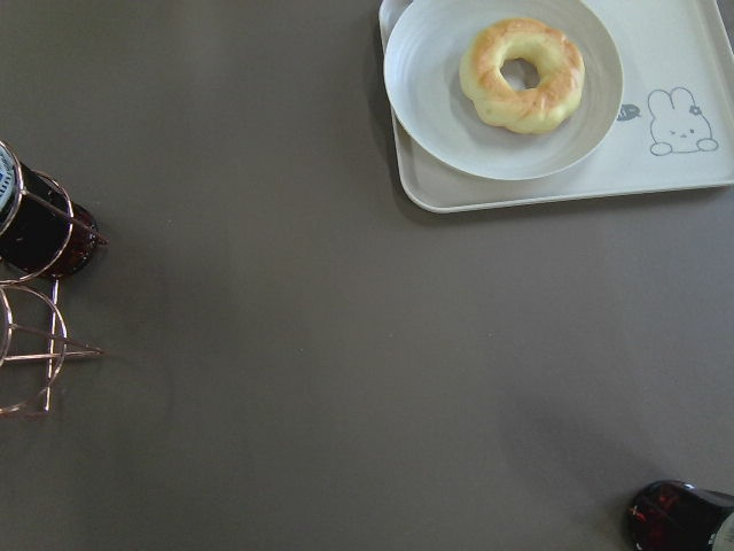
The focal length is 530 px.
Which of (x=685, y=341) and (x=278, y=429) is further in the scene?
(x=685, y=341)

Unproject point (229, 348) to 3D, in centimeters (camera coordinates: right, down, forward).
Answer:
(-10.2, 5.2, 39.6)

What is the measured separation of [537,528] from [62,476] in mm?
340

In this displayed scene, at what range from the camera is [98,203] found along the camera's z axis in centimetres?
40.5

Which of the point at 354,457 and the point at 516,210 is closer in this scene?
the point at 354,457

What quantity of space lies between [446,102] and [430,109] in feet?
0.05

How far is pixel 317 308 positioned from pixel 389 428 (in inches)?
4.13

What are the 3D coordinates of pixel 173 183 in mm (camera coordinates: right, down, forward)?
(-150, -74, 414)

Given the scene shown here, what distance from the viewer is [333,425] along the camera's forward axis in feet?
1.29

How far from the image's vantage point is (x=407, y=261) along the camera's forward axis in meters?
0.42

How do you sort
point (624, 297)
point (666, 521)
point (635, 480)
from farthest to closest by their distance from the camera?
1. point (624, 297)
2. point (635, 480)
3. point (666, 521)

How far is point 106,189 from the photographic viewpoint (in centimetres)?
40.8

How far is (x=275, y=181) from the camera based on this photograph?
1.388 feet

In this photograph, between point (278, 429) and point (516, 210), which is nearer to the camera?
point (278, 429)

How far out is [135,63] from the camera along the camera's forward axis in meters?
0.43

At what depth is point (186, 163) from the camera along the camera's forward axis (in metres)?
0.42

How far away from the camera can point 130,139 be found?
0.42 m

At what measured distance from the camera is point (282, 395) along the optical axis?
39.3 cm

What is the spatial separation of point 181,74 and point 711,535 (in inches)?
19.63

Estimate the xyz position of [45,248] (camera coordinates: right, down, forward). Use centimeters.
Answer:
(-21.1, -2.0, 34.9)

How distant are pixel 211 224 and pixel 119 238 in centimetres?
6.8

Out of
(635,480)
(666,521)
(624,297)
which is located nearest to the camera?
(666,521)

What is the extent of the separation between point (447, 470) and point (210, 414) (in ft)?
0.58
